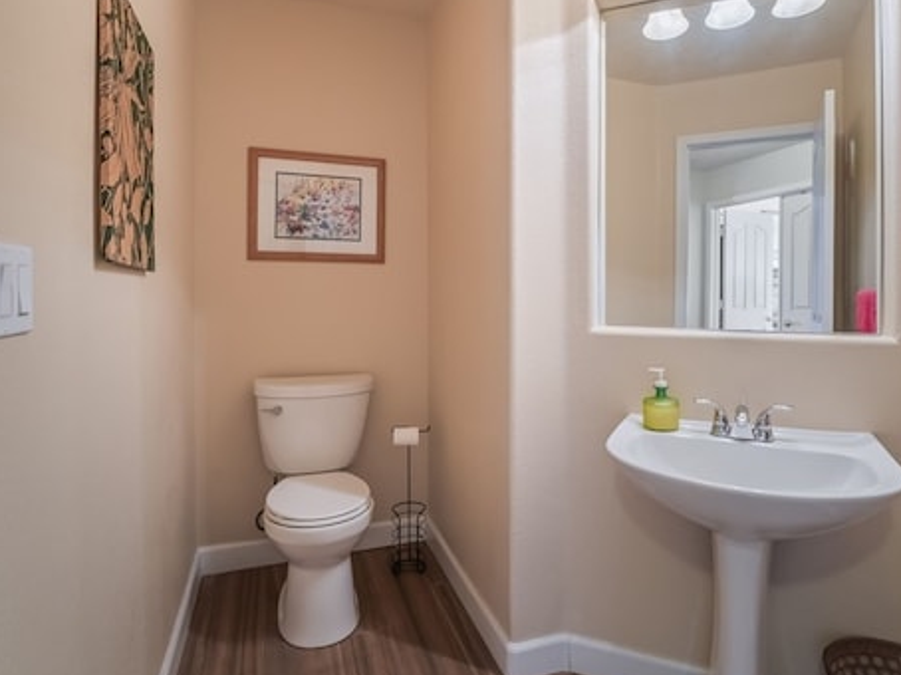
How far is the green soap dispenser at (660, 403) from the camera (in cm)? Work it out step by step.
Edge pixels: (661, 367), (661, 432)
Physical size ≈ 17.9 cm
Size in the image = 432 - 367 = 65 px
Focal length ≈ 530 px
Depth = focal length × physical size / size in the image = 530 × 17.9 / 65 = 146.0 cm
